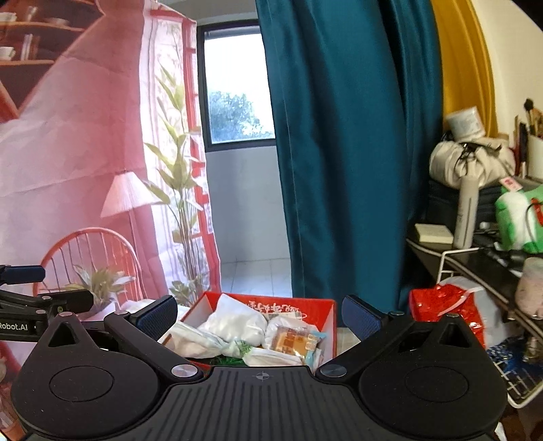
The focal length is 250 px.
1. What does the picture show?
It shows a black gripper in front of an open box of bagged items, in a room with a window and curtains.
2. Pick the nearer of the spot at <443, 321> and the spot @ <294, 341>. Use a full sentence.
Out of the spot at <443, 321> and the spot @ <294, 341>, closest to the camera is the spot at <443, 321>.
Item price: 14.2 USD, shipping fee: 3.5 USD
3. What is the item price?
14.2 USD
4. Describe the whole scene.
A black gripper reaches into a room where an open red-orange box holds white bags and a packet. Behind it are a window, a long teal curtain and a pink backdrop printed with plants, a lamp and a chair. On the right, a dark shelf is cluttered with various items.
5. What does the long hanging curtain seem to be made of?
It seems to be made of fabric.
